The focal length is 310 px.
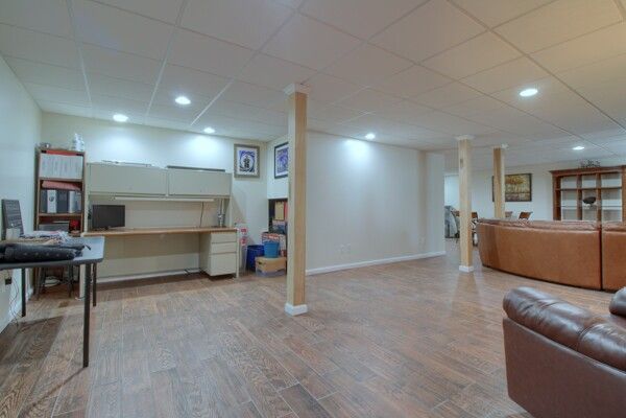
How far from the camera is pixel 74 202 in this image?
4016mm

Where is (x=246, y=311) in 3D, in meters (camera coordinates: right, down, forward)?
(-0.72, 1.11, 3.31)

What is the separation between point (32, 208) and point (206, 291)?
7.50 ft

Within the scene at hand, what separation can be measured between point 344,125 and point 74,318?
4.15 metres

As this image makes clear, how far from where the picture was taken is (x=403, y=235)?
641cm

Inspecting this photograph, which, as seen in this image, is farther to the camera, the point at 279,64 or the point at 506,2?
the point at 279,64

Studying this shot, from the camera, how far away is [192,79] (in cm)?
310

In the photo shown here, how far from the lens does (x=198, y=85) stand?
10.6 feet

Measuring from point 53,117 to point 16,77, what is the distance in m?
1.36

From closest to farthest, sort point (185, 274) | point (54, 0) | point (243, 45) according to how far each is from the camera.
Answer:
point (54, 0), point (243, 45), point (185, 274)

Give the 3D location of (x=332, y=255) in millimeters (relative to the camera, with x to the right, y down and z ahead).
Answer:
(338, 812, 5352)

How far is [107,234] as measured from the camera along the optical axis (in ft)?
13.0

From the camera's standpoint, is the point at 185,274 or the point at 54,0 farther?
the point at 185,274

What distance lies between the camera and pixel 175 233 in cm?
476

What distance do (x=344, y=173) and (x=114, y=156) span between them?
12.1 feet

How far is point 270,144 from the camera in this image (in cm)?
581

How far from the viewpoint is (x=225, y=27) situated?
2205 millimetres

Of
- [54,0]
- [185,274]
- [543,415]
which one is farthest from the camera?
[185,274]

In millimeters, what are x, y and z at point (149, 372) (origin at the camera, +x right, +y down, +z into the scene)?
(-1121, 1121, 2100)

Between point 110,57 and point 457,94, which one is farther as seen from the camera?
point 457,94

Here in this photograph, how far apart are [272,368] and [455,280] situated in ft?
11.6

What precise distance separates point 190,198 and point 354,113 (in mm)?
2848

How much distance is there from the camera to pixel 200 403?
177cm
